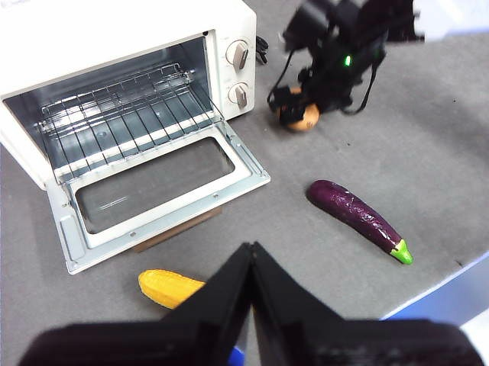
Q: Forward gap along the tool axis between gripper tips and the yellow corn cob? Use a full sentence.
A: The fingertips would draw level with the yellow corn cob after a forward move of 24.7 cm.
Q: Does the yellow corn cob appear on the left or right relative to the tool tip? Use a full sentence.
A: Aligning the TCP with the yellow corn cob requires a shift to the left.
